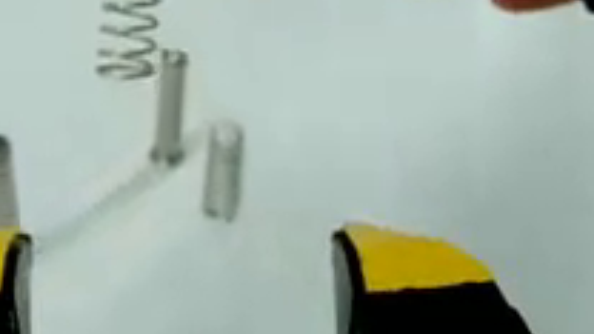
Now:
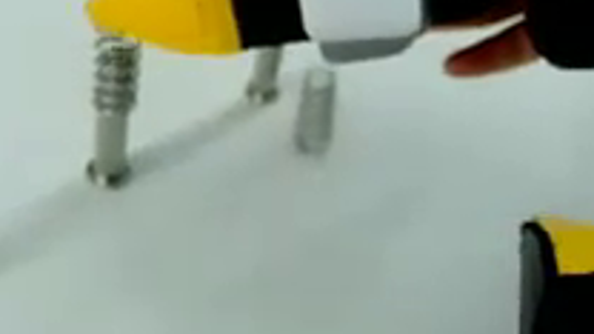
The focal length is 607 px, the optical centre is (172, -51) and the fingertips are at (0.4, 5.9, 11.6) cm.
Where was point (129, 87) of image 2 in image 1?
[8, 179]
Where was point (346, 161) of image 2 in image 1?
[257, 221]
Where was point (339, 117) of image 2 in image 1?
[248, 175]
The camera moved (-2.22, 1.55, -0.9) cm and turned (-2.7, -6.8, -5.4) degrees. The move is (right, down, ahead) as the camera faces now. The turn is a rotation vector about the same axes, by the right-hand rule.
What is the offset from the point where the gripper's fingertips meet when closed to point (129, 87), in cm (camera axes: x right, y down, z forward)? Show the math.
Same point in image 1: (8, 179)
Lens distortion: too large to triangulate
Depth by eye ≈ 20.2 cm
Right of the camera = (x - centre x) × depth / focal length = (129 - 172) × 20.2 / 607 = -1.4 cm
Down from the camera = (y - centre y) × depth / focal length = (87 - (-51)) × 20.2 / 607 = 4.6 cm
From the fingertips = (right, down, depth) - fingertips = (-1.4, 4.6, 20.2) - (0.4, 5.9, 11.6) = (-1.8, -1.3, 8.6) cm
Would closing now pinch that exact spot? no
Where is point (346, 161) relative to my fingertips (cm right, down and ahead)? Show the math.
Same point in image 1: (257, 221)
Lens distortion: too large to triangulate
Depth by eye ≈ 24.4 cm
Right of the camera ≈ 7.6 cm
Down from the camera ≈ 9.1 cm
From the fingertips = (right, down, depth) - fingertips = (7.6, 9.1, 24.4) - (0.4, 5.9, 11.6) = (7.2, 3.2, 12.8) cm
Would closing now pinch that exact spot? no
